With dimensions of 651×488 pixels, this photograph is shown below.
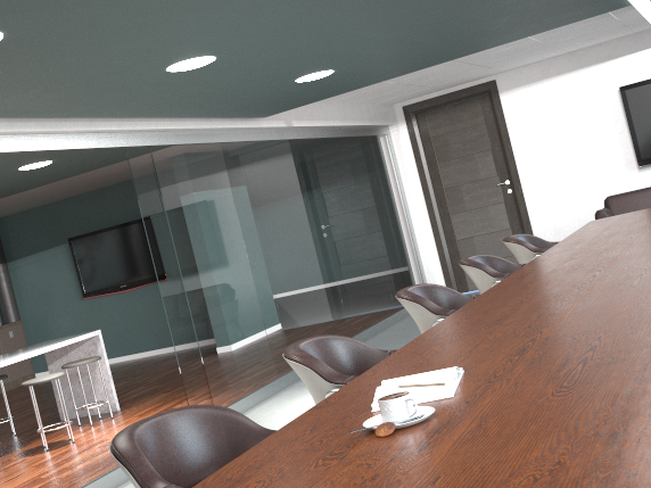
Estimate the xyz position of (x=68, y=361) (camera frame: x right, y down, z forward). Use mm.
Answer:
(-2193, 1003, 8484)

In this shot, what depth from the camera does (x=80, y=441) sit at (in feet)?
23.6

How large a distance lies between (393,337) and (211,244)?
101 inches

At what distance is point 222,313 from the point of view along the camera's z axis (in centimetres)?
688

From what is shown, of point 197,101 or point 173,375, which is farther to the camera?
point 173,375

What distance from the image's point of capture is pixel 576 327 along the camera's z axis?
270 centimetres

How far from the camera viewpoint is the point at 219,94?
6.11 metres

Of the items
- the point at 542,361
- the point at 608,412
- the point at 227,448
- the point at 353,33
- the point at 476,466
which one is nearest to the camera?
the point at 476,466

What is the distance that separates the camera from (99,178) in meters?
11.3

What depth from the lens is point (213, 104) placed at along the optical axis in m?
6.43

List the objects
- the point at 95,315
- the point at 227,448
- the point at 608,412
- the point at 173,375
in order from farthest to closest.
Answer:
the point at 95,315, the point at 173,375, the point at 227,448, the point at 608,412

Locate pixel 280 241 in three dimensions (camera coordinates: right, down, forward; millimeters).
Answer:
(-357, -18, 7969)

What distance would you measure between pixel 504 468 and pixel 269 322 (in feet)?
19.6

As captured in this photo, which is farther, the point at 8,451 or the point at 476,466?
the point at 8,451

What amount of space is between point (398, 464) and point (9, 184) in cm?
692

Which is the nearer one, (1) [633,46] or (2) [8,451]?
(2) [8,451]

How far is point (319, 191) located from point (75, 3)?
18.6ft

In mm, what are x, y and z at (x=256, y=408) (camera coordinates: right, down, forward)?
(-471, 1126, 6869)

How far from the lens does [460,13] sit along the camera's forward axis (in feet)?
17.8

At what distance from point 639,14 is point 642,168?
2016 millimetres

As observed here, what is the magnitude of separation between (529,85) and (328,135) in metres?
2.48

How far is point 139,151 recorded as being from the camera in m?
6.36

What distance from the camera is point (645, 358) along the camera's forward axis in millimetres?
2102
